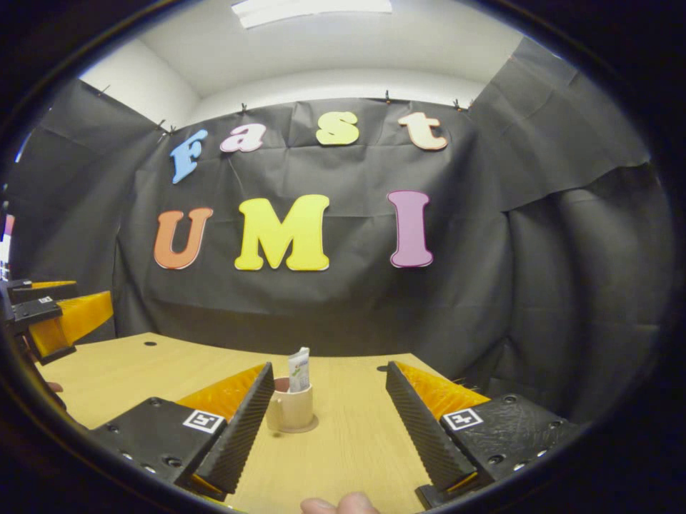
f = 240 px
<question>Along the viewing direction, how far away is the point at column 500, row 315?
A) 398 mm
B) 670 mm
C) 237 mm</question>
<answer>B</answer>
<question>Compared with the point at column 214, row 182, is the point at column 361, row 273 farther from the camera?
A) Yes
B) No</question>
<answer>B</answer>
<question>What's the distance to the point at column 220, row 333 from the camera position?
A) 2622 mm
B) 4927 mm
C) 743 mm
D) 1395 mm</question>
<answer>C</answer>
<question>Tell me the distance between the point at column 214, row 182 and the point at column 310, row 209.
A) 137 mm
B) 509 mm
C) 264 mm
D) 981 mm</question>
<answer>B</answer>
